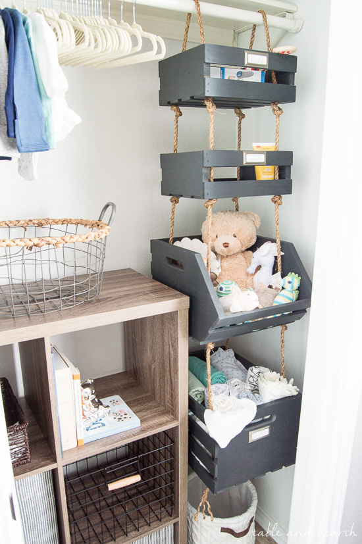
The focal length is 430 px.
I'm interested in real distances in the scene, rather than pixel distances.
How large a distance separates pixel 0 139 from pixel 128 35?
41cm

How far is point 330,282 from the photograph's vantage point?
1096mm

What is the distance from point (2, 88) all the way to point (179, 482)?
1.23 metres

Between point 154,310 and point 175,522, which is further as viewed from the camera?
point 175,522

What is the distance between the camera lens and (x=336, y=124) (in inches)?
40.4

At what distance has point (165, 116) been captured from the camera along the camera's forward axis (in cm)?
160

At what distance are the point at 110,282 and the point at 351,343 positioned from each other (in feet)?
2.44

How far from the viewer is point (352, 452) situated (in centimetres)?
127

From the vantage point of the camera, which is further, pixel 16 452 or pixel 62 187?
pixel 62 187

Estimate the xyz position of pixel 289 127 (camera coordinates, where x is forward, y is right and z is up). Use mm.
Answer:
(1493, 377, 498)

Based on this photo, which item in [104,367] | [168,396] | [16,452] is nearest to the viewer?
[16,452]

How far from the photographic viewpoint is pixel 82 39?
3.59 ft

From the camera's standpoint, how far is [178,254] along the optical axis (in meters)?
1.32

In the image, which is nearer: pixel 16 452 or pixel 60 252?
pixel 16 452

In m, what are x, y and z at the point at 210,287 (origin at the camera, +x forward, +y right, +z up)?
(1.21, 0.08, -0.04)

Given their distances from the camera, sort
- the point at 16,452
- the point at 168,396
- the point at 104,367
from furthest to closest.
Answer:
the point at 104,367, the point at 168,396, the point at 16,452

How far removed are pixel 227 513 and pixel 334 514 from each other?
0.65 metres

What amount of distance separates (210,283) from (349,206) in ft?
1.36

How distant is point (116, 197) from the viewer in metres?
1.55

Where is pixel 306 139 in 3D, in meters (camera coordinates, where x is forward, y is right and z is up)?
(1.43, 0.42, 0.44)

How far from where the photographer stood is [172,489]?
1450 millimetres

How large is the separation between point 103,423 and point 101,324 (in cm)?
37

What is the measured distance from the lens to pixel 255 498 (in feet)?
5.34
